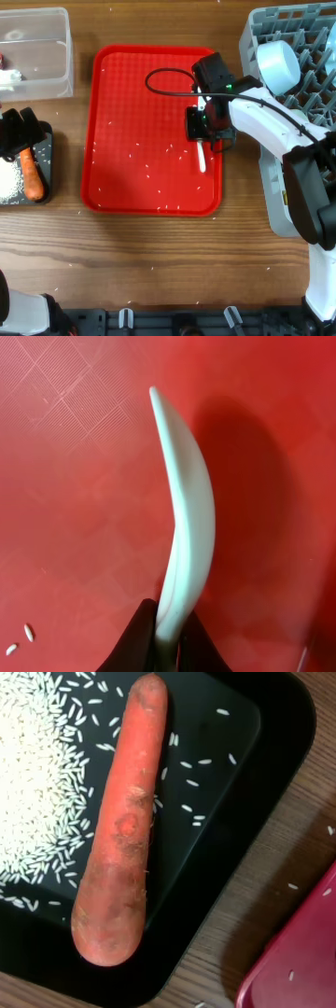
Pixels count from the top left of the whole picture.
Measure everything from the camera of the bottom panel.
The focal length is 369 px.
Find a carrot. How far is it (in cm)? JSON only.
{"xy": [128, 816], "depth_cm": 18.1}
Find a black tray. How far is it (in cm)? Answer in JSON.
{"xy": [254, 703], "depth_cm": 19.3}
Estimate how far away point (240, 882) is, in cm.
22.5
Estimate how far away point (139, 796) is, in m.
0.181
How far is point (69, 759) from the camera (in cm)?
19.4
